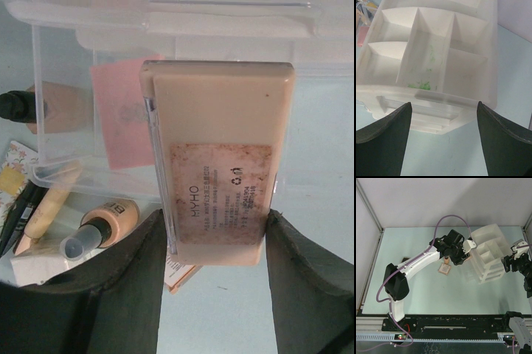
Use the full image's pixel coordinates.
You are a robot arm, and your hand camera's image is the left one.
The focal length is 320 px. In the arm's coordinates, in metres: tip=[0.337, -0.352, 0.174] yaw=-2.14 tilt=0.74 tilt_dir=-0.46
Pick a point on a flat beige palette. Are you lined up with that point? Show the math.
Flat beige palette: at (220, 147)
Spot straight below the gripper: (217, 215)
Error right in the image ≈ 0.005 m
Error up in the image ≈ 0.034 m
Image right, in the arm's axes = (cos(yaw), sin(yaw)) = (cos(-2.14), sin(-2.14)) = (-0.539, -0.842)
Image up, in the arm's axes = (-sin(yaw), cos(yaw)) = (0.842, -0.539)
Move = error right × image right + error up × image up = 0.005 × (-0.539, -0.842) + 0.034 × (0.842, -0.539) = (0.026, -0.023) m
Goal = tip + move = (0.337, -0.352) + (0.026, -0.023) = (0.363, -0.375) m
Length of the move = √(0.026² + (-0.023)²) = 0.035 m
Lined up (within 0.02 m)? 0.035 ≥ 0.02, so no
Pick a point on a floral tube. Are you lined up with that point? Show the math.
Floral tube: at (2, 191)
Spot straight below the gripper: (217, 215)
Error right in the image ≈ -0.232 m
Error up in the image ≈ -0.018 m, ignoring height (the point only appears above the landing spot because of the viewpoint)
Image right, in the arm's axes = (cos(yaw), sin(yaw)) = (cos(-2.14), sin(-2.14)) = (-0.539, -0.842)
Image up, in the arm's axes = (-sin(yaw), cos(yaw)) = (0.842, -0.539)
Move = error right × image right + error up × image up = -0.232 × (-0.539, -0.842) + (-0.018) × (0.842, -0.539) = (0.110, 0.205) m
Goal = tip + move = (0.337, -0.352) + (0.110, 0.205) = (0.447, -0.147) m
Length of the move = √(0.110² + 0.205²) = 0.233 m
Lined up (within 0.02 m)? 0.233 ≥ 0.02, so no
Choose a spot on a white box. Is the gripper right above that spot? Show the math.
White box: at (38, 265)
Spot straight below the gripper: (217, 215)
Error right in the image ≈ -0.180 m
Error up in the image ≈ -0.082 m
Image right, in the arm's axes = (cos(yaw), sin(yaw)) = (cos(-2.14), sin(-2.14)) = (-0.539, -0.842)
Image up, in the arm's axes = (-sin(yaw), cos(yaw)) = (0.842, -0.539)
Move = error right × image right + error up × image up = -0.180 × (-0.539, -0.842) + (-0.082) × (0.842, -0.539) = (0.028, 0.196) m
Goal = tip + move = (0.337, -0.352) + (0.028, 0.196) = (0.365, -0.156) m
Length of the move = √(0.028² + 0.196²) = 0.198 m
Lined up (within 0.02 m)? 0.198 ≥ 0.02, so no
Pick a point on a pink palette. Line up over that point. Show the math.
Pink palette: at (120, 115)
Spot straight below the gripper: (217, 215)
Error right in the image ≈ -0.074 m
Error up in the image ≈ 0.051 m
Image right, in the arm's axes = (cos(yaw), sin(yaw)) = (cos(-2.14), sin(-2.14)) = (-0.539, -0.842)
Image up, in the arm's axes = (-sin(yaw), cos(yaw)) = (0.842, -0.539)
Move = error right × image right + error up × image up = -0.074 × (-0.539, -0.842) + 0.051 × (0.842, -0.539) = (0.083, 0.035) m
Goal = tip + move = (0.337, -0.352) + (0.083, 0.035) = (0.420, -0.317) m
Length of the move = √(0.083² + 0.035²) = 0.090 m
Lined up already (within 0.02 m)? 0.090 ≥ 0.02, so no
